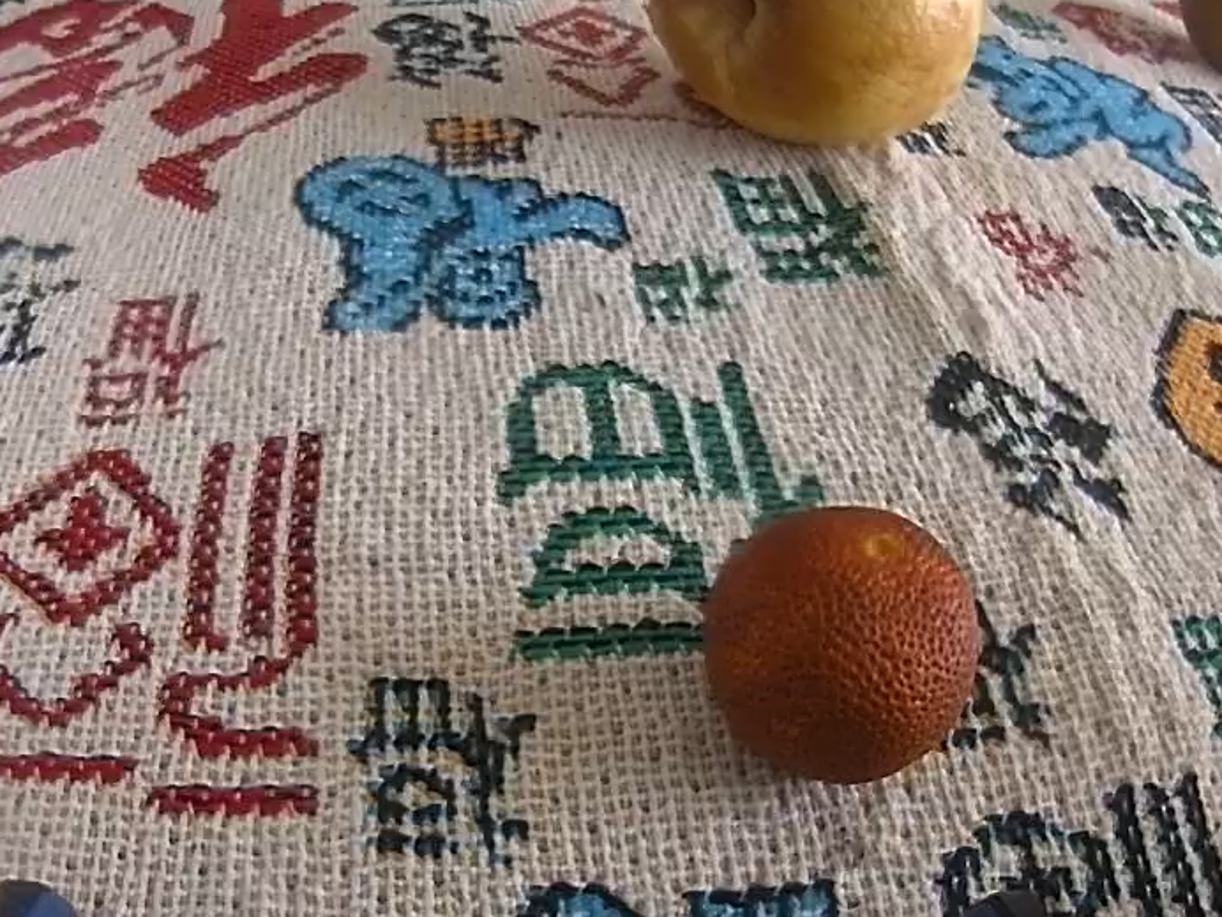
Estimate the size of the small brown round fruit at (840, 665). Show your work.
Physical span ≈ 3.0 cm
Edges: (840, 506), (840, 781)
Span in the image = 781 − 506 = 275 px
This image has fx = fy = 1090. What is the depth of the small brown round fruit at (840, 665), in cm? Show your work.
Depth = focal length × physical span ÷ span in the image = 1090 × 3.0 ÷ 275 = 11.9 cm
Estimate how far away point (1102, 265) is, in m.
0.19
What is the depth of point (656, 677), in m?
0.13
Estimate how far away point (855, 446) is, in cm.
15.6
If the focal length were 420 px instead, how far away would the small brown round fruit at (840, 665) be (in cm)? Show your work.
Depth = focal length × physical span ÷ span in the image = 420 × 3.0 ÷ 275 = 4.6 cm
